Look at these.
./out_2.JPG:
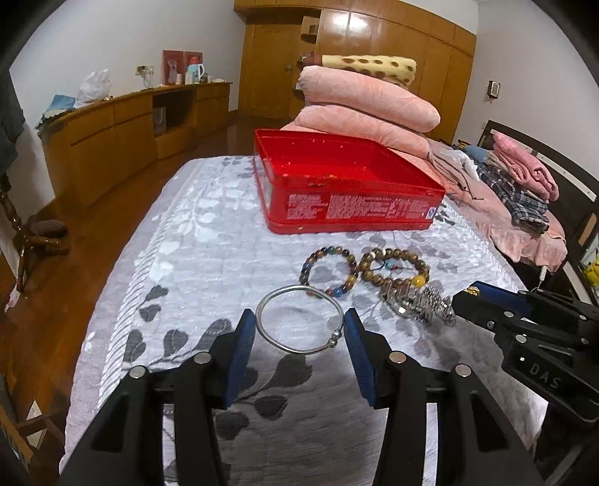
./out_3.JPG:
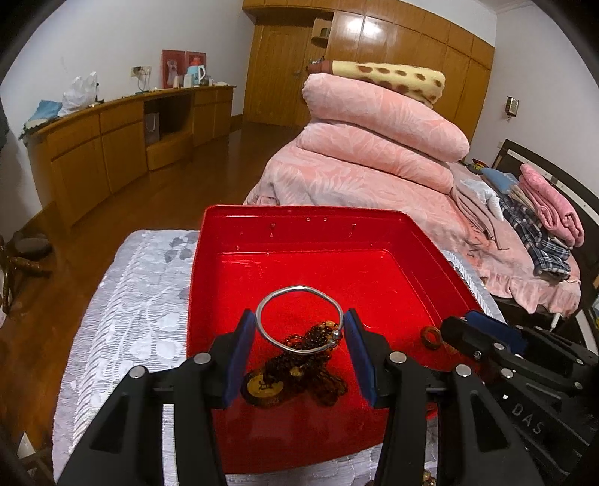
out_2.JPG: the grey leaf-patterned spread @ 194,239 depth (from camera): 223 mm
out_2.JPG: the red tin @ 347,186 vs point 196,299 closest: point 196,299
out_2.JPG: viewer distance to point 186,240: 220 mm
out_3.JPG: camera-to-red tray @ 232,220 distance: 237 mm
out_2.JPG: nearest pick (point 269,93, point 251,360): point 251,360
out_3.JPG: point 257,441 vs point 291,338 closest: point 257,441
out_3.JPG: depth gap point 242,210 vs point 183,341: 57 mm
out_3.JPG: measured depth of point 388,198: 637 mm
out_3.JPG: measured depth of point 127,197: 1136 mm
